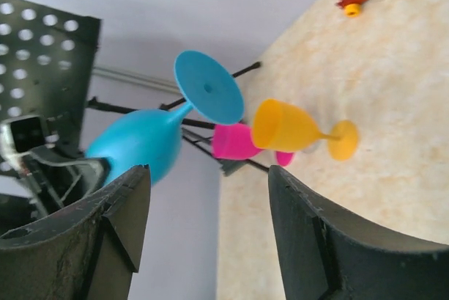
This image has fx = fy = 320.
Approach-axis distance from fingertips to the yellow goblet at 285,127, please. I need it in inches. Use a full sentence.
The yellow goblet at 285,127 lies ahead of the gripper tips, along the gripper axis, by 9.2 in.
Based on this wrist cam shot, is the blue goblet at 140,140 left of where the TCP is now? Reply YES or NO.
YES
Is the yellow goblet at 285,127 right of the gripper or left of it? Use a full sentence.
The yellow goblet at 285,127 is positioned to the gripper's right.
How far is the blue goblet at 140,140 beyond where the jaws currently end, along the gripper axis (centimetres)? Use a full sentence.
Depth-wise, along the approach, the blue goblet at 140,140 lies in front of the fingers by 10.2 cm.
